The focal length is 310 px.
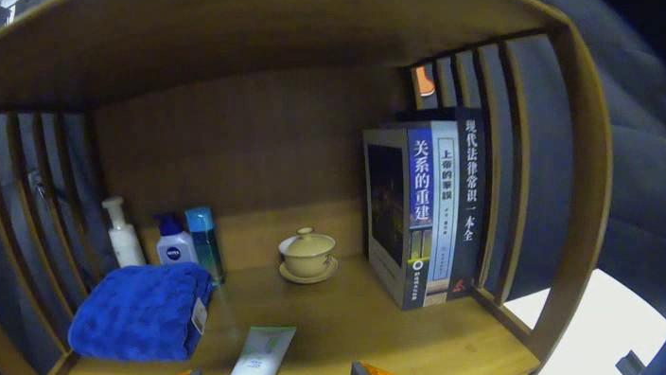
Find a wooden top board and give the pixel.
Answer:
(229, 20)

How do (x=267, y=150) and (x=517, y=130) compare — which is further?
(x=267, y=150)

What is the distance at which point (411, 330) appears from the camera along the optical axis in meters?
0.333

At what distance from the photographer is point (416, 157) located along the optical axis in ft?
1.111

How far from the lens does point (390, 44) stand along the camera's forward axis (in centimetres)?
39.1

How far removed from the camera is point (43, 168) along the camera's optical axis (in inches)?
10.95

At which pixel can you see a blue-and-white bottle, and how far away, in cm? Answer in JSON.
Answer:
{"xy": [175, 243], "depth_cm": 43.5}

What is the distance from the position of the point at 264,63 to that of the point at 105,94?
25.1cm

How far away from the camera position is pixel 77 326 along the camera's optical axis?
0.812ft

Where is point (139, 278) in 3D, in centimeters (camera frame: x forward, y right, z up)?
(36.5, -27.8, -14.2)

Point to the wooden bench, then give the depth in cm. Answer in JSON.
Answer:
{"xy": [417, 352], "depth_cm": 28.9}

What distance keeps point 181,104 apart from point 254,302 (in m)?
0.391

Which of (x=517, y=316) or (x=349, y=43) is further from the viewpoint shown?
(x=349, y=43)

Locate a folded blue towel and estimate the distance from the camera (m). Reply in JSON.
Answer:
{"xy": [143, 312], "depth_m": 0.289}

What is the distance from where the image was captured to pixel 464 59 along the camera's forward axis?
364mm

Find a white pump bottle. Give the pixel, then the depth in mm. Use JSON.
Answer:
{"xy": [123, 234], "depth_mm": 425}

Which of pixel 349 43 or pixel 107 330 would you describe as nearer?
pixel 107 330

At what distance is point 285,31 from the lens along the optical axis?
313mm

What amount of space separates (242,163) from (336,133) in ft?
0.549

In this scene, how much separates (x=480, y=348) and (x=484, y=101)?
1.075 ft

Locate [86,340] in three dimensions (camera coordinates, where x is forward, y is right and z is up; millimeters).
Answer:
(239, -294, -198)

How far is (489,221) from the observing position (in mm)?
360

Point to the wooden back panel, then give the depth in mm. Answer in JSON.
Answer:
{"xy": [247, 144], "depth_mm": 499}
